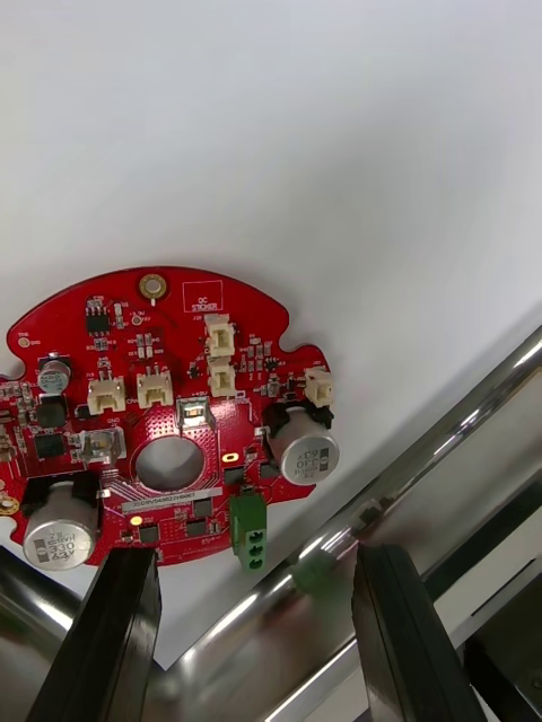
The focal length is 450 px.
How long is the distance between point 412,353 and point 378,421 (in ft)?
0.08

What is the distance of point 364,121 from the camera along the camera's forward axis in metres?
0.12

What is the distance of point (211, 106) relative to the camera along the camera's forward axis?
0.360ft

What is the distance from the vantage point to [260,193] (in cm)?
11.7

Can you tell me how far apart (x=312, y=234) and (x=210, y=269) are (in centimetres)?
3.0

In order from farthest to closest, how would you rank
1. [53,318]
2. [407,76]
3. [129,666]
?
[407,76], [53,318], [129,666]

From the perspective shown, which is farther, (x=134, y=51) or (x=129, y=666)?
(x=134, y=51)

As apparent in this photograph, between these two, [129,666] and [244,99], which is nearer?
[129,666]

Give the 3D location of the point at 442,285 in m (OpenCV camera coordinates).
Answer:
(0.056, -0.020, 0.136)

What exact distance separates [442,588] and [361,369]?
65mm

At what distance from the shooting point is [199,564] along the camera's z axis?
135mm

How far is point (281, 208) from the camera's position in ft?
0.39

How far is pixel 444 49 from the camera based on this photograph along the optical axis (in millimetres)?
121

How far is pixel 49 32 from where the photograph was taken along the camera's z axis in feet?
0.32

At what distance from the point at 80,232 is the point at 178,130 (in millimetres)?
35

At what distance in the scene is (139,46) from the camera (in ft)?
0.34

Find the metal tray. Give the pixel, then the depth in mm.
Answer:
[452,433], 143 mm

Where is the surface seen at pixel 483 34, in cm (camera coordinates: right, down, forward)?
(6.3, -8.9, 12.3)

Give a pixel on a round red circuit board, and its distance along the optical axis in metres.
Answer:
[169,429], 0.115 metres
